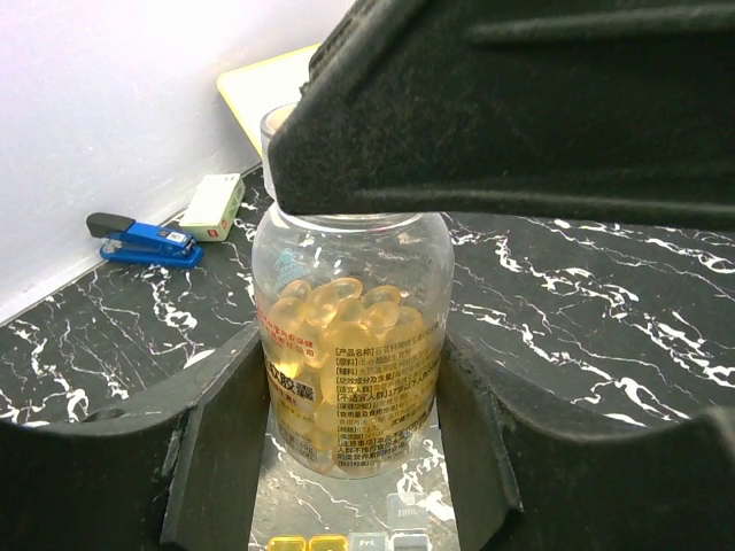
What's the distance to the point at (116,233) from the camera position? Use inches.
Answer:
22.6 inches
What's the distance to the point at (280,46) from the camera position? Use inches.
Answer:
28.9 inches
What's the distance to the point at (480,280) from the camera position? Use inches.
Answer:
20.3 inches
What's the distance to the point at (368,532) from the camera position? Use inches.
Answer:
13.3 inches
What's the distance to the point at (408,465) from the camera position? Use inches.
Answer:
14.7 inches
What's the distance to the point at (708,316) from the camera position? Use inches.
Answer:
17.7 inches
